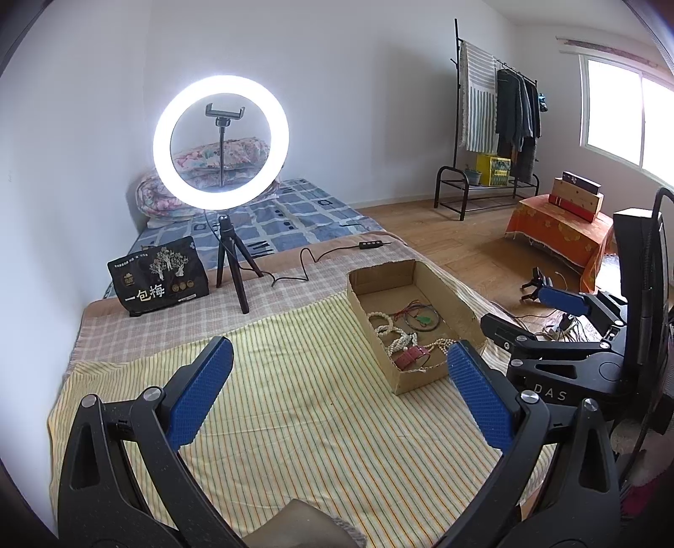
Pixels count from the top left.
Query: distance the box at (414, 382) and the point at (383, 189)
No need to be exact. Tell me briefly.
Result: Just about 191 cm.
Query: distance the point at (382, 269) and the point at (400, 69)
No need to be exact. Tell me briefly.
Result: Just about 189 cm.
Query: distance the point at (437, 220) and the point at (209, 320)
No need to be exact. Tell me briefly.
Result: Just about 172 cm.
Query: distance the point at (329, 208) and the point at (500, 394)
No need to be exact. Tell me briefly.
Result: Just about 112 cm.
Query: Answer this for the image: the point at (209, 320) closer to the camera than the box at (414, 382)?
Result: no
Query: From where the camera sits, does the point at (500, 394) lie nearer than the point at (382, 269)?
Result: yes
Query: Which of the two, the point at (383, 189) or the point at (329, 208), is further from the camera? Answer in a sentence.
Result: It's the point at (383, 189).
Query: Estimate the camera's range to the point at (400, 69). No need to be exact. Tell me briefly.
Result: About 156 cm from the camera.
